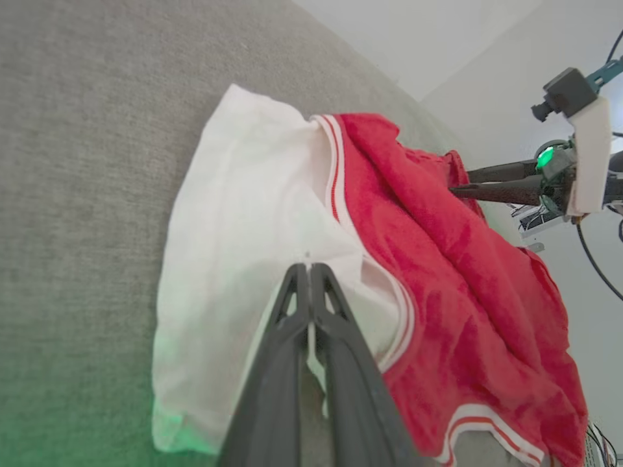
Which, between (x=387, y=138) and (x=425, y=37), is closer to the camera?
(x=387, y=138)

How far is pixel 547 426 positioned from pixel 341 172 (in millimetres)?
236

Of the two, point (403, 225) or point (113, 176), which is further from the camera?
point (403, 225)

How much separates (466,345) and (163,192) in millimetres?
176

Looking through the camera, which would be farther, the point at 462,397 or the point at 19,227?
the point at 462,397

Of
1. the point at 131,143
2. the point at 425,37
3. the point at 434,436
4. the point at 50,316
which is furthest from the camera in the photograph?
the point at 425,37

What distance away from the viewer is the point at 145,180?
0.108 meters

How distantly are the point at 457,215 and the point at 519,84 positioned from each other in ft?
2.499

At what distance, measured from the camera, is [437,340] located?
16.8 centimetres

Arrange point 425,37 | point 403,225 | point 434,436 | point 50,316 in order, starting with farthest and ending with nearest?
point 425,37
point 403,225
point 434,436
point 50,316

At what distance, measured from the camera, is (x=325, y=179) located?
0.160 metres

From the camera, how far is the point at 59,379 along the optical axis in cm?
7.8

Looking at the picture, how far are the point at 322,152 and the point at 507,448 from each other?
8.56 inches

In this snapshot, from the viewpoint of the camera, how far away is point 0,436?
2.68 inches

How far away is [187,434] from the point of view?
8.9cm

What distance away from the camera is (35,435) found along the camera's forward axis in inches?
2.83

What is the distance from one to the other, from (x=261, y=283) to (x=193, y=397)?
3.9cm

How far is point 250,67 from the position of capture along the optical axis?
0.171 m

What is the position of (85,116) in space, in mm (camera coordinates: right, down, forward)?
(-75, -39, 103)

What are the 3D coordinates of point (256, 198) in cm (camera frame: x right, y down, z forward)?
(-2.2, -1.4, 12.6)

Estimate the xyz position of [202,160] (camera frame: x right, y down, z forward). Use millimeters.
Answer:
(-41, -28, 119)

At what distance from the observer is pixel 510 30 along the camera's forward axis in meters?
0.603

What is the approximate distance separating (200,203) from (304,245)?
4.2 cm
